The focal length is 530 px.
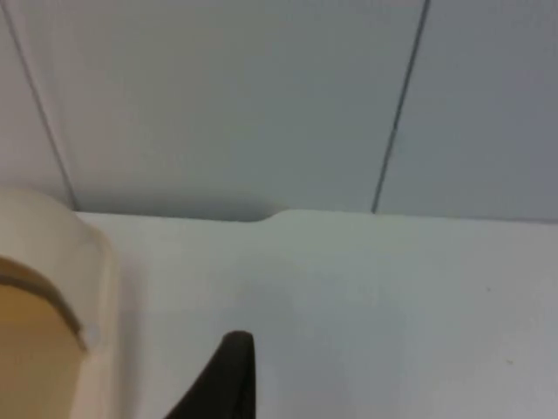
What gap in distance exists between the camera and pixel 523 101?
1.807 ft

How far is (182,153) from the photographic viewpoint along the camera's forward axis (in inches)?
24.79

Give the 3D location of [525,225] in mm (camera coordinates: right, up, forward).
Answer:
(315, -1, 683)

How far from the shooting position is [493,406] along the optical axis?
0.520m

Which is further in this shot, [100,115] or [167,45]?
[100,115]

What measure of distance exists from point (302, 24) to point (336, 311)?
0.982ft

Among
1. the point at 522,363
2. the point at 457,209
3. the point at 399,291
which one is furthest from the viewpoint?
the point at 457,209

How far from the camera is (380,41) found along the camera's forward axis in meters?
0.506

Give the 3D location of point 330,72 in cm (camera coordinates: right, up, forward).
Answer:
(5.3, 15.3, 53.4)

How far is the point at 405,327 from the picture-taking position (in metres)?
0.577

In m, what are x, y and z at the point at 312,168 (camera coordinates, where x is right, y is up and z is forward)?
(0.041, 0.068, 0.636)

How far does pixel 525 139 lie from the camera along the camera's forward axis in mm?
588

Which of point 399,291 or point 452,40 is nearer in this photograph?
point 452,40

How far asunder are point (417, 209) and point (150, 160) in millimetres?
340

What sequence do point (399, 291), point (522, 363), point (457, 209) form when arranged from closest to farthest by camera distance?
point (522, 363) < point (399, 291) < point (457, 209)

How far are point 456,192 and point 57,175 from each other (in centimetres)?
49.6

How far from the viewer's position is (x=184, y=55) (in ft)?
1.742

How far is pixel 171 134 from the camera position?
61.0cm

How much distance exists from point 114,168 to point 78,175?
51mm

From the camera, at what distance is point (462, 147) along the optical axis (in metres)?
0.600

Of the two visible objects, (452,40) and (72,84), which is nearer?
(452,40)

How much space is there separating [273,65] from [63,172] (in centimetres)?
30.9

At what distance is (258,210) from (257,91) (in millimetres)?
187
